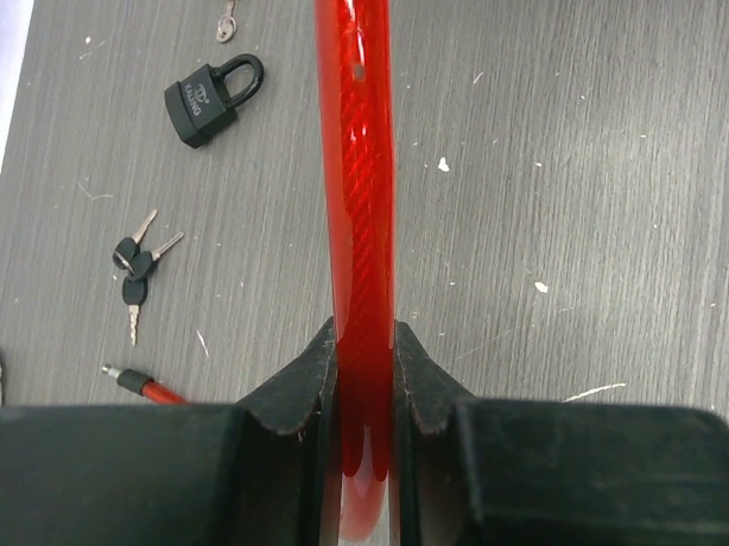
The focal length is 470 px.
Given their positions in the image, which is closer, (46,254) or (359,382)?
(359,382)

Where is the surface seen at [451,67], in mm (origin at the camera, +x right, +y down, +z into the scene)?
(62, -147, 330)

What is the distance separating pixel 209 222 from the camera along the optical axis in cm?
40.0

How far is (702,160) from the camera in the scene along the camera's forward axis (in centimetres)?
26.4

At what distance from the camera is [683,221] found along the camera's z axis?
0.26 metres

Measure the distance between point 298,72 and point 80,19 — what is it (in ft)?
0.98

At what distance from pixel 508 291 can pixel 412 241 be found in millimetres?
74

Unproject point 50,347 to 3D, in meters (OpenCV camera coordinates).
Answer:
(-0.313, 0.074, 0.463)

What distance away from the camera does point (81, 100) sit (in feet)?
1.59

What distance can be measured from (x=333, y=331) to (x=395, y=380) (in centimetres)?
3.6

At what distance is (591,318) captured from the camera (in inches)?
10.93

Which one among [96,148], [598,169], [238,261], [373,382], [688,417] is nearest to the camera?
[688,417]

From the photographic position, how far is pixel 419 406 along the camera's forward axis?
0.08m

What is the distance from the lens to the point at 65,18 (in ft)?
1.68

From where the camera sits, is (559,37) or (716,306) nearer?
(716,306)

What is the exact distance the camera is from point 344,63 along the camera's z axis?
7.5 centimetres

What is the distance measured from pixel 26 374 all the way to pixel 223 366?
0.25 m

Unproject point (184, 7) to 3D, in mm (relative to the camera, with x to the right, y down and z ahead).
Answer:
(-171, -252, 441)

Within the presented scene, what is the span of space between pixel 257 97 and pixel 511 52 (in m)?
0.21

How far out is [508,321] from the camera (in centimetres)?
29.6

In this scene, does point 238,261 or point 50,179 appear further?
point 50,179

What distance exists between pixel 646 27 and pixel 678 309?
0.571ft

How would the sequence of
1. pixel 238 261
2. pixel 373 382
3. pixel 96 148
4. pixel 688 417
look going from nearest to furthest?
pixel 688 417 < pixel 373 382 < pixel 238 261 < pixel 96 148
